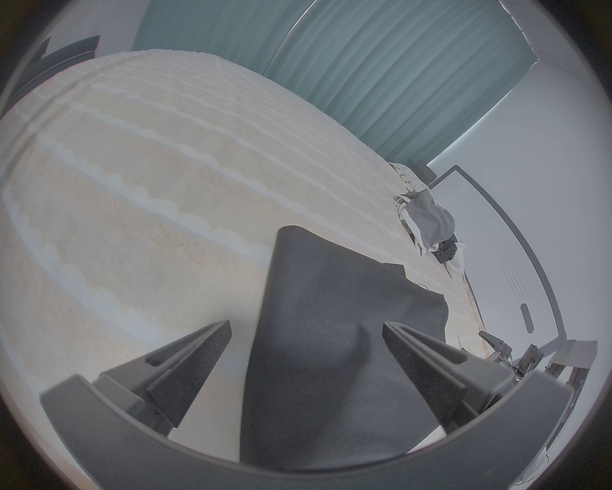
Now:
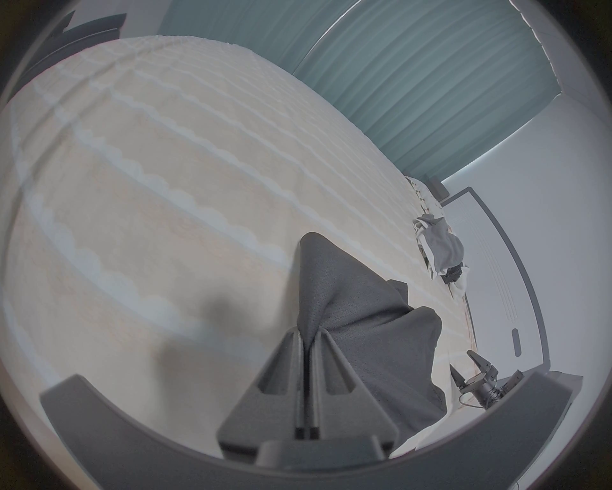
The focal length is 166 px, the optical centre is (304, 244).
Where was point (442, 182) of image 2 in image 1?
[427, 165]
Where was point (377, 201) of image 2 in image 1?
[341, 173]
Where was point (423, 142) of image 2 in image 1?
[402, 126]
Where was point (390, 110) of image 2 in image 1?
[365, 98]
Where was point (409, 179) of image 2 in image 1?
[392, 164]
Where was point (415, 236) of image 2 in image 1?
[397, 211]
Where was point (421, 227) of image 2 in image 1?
[403, 202]
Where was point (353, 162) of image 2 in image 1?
[313, 139]
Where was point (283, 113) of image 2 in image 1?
[231, 99]
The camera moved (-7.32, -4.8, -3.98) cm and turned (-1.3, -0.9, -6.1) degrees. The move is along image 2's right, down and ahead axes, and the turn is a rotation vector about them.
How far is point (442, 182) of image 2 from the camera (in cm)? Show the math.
In image 1: (427, 165)
Lens distortion: too large to triangulate
Depth by eye ≈ 134.5 cm
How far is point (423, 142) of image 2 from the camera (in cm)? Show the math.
In image 1: (402, 126)
Lens distortion: too large to triangulate
Depth by eye ≈ 114.6 cm
